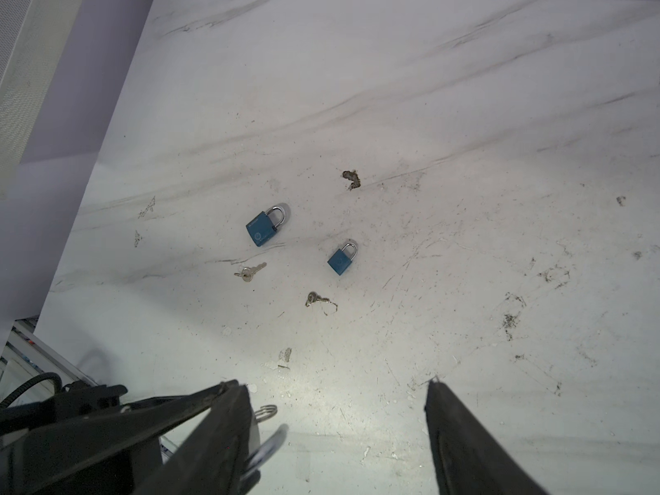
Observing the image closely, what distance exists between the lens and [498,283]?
0.321 m

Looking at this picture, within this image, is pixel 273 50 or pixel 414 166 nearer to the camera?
pixel 414 166

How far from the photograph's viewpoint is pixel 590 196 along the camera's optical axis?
302 mm

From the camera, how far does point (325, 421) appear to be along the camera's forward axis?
36.2 centimetres

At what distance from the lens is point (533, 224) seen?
1.037 ft

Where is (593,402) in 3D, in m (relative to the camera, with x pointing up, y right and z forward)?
(-0.148, 0.270, 0.283)

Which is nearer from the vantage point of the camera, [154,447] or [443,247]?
[154,447]

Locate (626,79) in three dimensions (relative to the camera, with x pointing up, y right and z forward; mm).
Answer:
(178, 336, 303)

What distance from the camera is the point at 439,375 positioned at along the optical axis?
329 millimetres

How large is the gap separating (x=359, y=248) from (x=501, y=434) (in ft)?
0.821

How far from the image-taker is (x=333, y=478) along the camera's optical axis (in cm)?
35.2

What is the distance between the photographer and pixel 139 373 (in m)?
0.462

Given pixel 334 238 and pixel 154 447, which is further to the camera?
pixel 334 238

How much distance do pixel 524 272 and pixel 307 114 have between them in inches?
13.89

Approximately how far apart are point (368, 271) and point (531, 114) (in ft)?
0.877

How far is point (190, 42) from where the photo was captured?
1.697 feet

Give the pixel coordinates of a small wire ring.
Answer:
[265, 413]

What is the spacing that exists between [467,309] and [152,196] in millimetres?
532
